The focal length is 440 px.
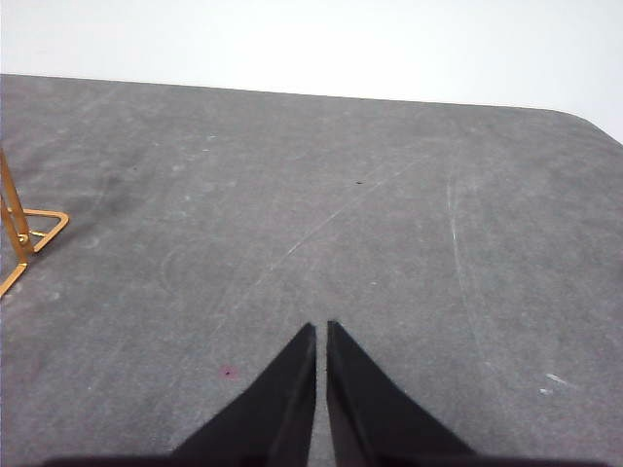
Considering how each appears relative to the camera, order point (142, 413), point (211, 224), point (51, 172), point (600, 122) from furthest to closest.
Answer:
1. point (600, 122)
2. point (51, 172)
3. point (211, 224)
4. point (142, 413)

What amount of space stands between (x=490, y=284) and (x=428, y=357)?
96mm

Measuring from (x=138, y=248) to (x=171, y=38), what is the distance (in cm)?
43.6

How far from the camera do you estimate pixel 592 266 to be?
36.5 centimetres

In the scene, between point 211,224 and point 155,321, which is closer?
point 155,321

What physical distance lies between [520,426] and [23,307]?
11.89 inches

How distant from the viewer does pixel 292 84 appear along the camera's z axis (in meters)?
0.68

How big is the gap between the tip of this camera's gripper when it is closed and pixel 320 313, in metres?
0.17

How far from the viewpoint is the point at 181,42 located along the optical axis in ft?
2.13

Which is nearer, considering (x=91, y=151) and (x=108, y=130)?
(x=91, y=151)

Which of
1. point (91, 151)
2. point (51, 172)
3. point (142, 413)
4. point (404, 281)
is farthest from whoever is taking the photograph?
point (91, 151)

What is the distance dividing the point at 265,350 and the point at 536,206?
1.057 feet

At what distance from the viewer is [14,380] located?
0.23 meters

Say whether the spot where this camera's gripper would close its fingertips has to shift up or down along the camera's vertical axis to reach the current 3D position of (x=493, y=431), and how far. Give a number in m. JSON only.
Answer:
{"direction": "down", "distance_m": 0.075}

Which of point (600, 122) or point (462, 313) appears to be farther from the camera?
point (600, 122)

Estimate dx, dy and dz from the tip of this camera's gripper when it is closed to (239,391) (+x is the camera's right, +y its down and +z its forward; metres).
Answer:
(-0.044, 0.057, 0.117)

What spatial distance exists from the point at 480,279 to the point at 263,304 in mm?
167

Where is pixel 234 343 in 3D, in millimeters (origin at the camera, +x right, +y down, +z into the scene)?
(-52, 68, 267)

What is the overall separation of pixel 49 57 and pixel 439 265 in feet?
2.15

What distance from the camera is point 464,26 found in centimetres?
63.9

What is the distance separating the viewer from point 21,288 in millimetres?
292

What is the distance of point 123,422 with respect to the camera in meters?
0.22

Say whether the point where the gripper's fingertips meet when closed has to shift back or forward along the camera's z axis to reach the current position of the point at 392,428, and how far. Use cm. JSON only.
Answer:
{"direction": "back", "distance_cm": 5.1}

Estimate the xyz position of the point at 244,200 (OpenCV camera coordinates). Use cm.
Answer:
(-6.9, -2.9, 40.7)

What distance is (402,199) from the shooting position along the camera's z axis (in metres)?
0.43

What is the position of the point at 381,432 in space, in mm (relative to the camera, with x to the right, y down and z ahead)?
(10, 33, 72)

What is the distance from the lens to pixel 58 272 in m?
0.31
